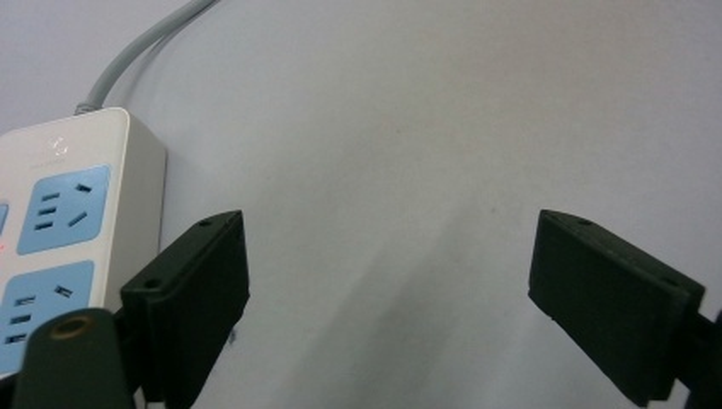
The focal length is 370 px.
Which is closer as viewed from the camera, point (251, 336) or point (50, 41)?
point (251, 336)

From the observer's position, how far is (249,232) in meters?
0.16

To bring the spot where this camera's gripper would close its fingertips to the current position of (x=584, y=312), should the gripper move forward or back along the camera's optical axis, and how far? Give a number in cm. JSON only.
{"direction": "back", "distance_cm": 3.5}

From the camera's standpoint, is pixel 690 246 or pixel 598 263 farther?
pixel 690 246

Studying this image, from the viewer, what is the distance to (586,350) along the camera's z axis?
3.10 inches

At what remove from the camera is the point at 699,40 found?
0.18 m

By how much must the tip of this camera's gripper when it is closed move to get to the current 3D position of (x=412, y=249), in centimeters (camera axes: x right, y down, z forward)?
(1.1, 1.1, 3.8)

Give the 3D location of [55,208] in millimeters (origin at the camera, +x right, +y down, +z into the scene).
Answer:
(-123, 2, 147)

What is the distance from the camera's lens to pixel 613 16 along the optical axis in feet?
0.63

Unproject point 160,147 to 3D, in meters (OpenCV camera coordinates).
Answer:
(-0.100, -0.029, 0.183)

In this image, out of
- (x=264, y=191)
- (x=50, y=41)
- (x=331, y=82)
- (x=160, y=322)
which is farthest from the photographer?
(x=50, y=41)

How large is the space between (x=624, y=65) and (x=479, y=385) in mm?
164

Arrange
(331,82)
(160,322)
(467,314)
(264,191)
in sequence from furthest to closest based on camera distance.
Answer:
(331,82) → (264,191) → (467,314) → (160,322)

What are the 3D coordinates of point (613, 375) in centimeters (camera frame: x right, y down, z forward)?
(5.0, 3.4, 7.2)

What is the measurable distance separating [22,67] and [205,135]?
0.506ft

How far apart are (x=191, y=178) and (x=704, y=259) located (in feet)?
0.71

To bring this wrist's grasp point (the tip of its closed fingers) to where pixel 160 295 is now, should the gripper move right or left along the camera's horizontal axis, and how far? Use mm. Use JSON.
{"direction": "left", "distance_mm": 44}

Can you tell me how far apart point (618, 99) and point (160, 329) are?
0.655ft

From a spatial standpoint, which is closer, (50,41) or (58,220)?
(58,220)

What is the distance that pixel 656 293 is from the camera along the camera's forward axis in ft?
0.20

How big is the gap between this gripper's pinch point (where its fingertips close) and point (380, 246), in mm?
41

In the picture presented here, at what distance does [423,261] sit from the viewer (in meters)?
0.15

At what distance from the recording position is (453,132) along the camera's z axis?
0.17 metres

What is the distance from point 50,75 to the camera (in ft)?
0.76

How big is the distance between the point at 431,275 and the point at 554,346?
0.05 metres

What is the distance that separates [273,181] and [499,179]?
102 mm

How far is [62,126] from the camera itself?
167mm
